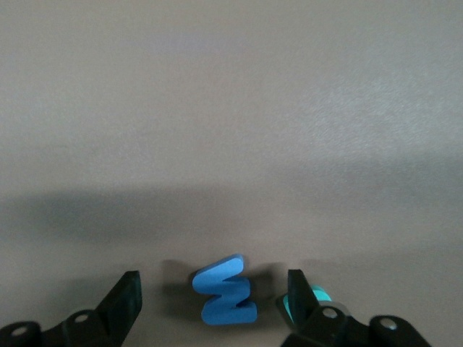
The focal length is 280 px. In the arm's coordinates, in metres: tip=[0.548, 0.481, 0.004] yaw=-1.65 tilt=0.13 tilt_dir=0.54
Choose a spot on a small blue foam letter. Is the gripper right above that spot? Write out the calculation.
Small blue foam letter: at (228, 307)
Spot straight below the gripper: (214, 276)
Offset right in the image ≈ 0.007 m
Offset up in the image ≈ -0.018 m
Image right, in the arm's axes = (cos(yaw), sin(yaw)) = (cos(-1.65), sin(-1.65)) = (-0.079, -0.997)
Image up, in the arm's axes = (-sin(yaw), cos(yaw)) = (0.997, -0.079)
Move = offset right · image right + offset up · image up = 0.007 · (-0.079, -0.997) + (-0.018) · (0.997, -0.079) = (-0.018, -0.006) m
New position = tip + move = (0.548, 0.481) + (-0.018, -0.006) = (0.530, 0.475) m
Length of the move = √((-0.018)² + (-0.006)²) = 0.019 m
Lined up (within 0.02 m)? 0.019 < 0.02, so yes
